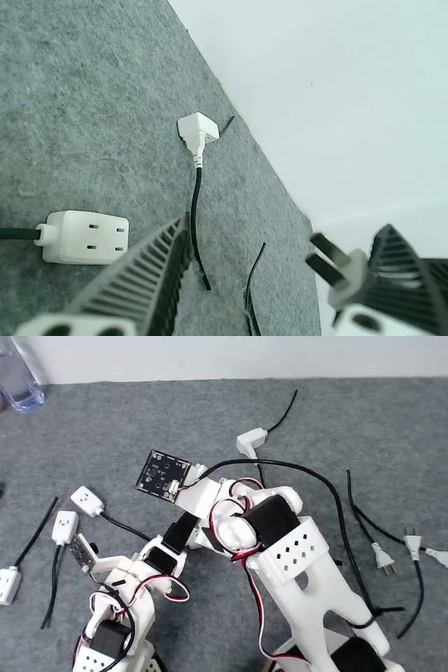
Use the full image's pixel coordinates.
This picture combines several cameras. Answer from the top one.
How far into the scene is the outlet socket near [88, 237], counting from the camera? 7.1 in
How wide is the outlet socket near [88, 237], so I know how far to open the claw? 1.1 in
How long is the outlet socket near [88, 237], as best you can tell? 2.1 in
